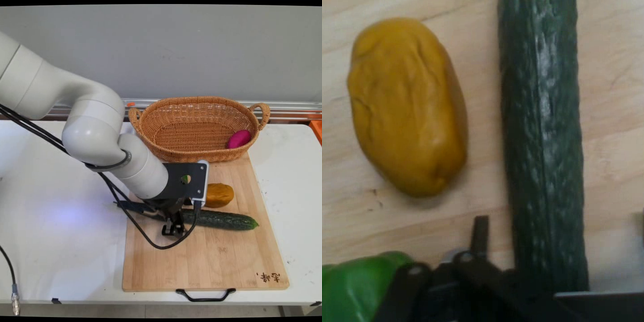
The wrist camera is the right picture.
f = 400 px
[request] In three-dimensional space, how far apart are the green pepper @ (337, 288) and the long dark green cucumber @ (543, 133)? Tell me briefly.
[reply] Estimated: 11.5 centimetres.
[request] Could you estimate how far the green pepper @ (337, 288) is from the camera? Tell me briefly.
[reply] Roughly 18.0 centimetres.
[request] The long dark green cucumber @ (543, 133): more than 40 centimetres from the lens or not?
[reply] no
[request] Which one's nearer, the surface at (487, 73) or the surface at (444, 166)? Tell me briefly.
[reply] The nearer one is the surface at (444, 166).
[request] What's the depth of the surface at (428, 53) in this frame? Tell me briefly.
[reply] Close to 19.7 centimetres.
